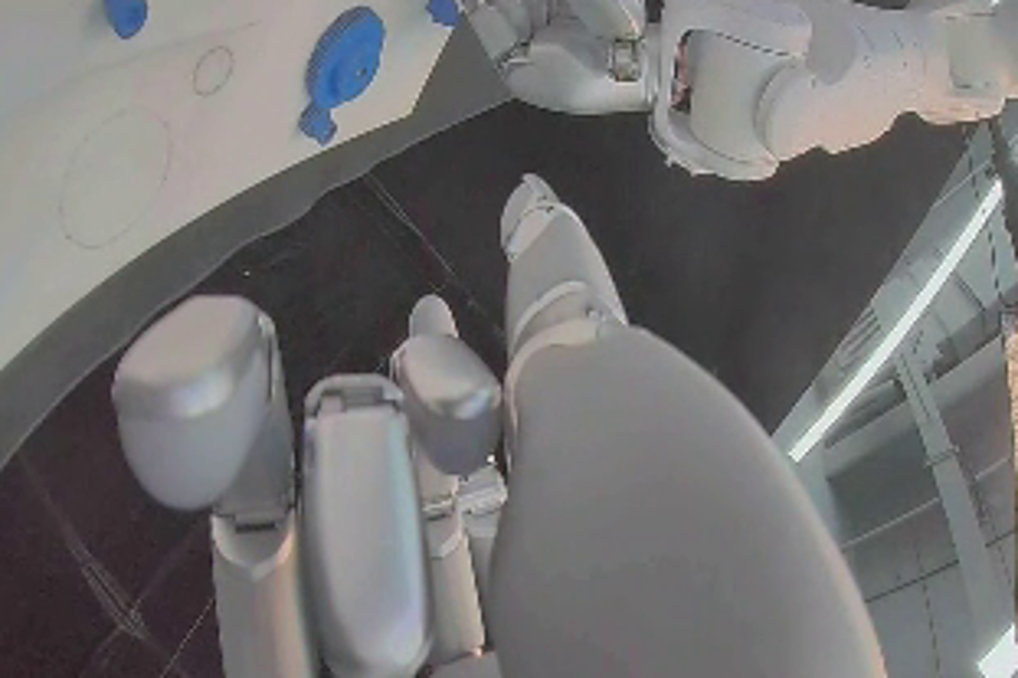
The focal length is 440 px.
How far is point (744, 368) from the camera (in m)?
1.26
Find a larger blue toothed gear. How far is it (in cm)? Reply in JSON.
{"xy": [345, 63], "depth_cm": 22.7}
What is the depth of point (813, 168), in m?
1.05
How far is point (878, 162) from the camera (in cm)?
103.2
